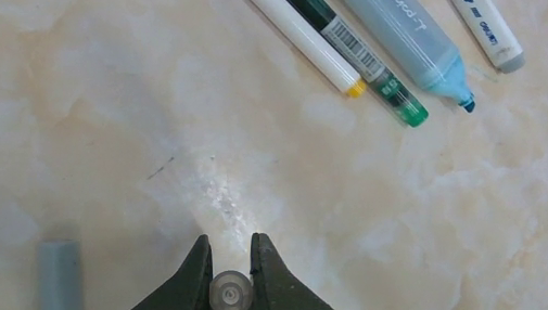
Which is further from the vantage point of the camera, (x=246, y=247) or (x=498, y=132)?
(x=498, y=132)

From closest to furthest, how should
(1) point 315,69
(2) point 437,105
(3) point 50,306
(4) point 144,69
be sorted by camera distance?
(3) point 50,306, (4) point 144,69, (1) point 315,69, (2) point 437,105

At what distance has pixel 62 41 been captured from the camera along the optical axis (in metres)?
0.159

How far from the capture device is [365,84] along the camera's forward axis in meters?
0.206

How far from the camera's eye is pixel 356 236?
199mm

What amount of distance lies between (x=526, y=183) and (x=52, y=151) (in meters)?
0.218

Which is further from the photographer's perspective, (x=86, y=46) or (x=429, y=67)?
(x=429, y=67)

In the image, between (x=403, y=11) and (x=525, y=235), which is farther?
(x=525, y=235)

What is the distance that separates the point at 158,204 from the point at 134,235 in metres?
0.014

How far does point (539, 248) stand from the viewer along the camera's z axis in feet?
0.788

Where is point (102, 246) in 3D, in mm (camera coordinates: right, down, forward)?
(-60, 32, 158)

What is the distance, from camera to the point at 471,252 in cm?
22.3

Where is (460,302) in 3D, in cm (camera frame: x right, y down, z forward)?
(8.5, 6.8, 21.8)

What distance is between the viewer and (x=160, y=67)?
172mm

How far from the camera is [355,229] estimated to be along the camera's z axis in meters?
0.199

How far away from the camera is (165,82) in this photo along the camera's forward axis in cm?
17.2

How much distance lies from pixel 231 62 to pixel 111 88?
47 millimetres

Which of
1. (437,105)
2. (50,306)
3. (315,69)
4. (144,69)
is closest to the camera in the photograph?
(50,306)

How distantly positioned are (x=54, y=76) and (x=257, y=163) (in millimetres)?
80

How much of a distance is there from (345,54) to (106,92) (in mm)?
95

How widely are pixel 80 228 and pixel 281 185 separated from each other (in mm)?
77

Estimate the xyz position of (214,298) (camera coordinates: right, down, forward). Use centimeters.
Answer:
(-1.5, 3.5, 11.3)

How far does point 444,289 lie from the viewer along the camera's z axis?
215 millimetres
